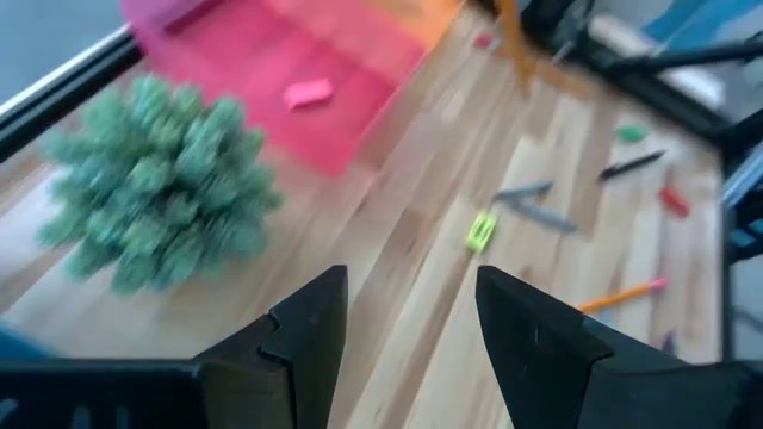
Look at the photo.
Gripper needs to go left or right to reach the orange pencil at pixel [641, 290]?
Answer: Right
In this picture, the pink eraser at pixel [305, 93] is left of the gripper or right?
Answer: Left
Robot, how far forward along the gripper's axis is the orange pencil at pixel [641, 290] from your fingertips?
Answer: 30 cm
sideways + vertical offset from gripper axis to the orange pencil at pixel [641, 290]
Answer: Right: 29 cm and down: 18 cm
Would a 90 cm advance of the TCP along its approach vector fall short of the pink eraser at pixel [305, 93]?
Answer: No
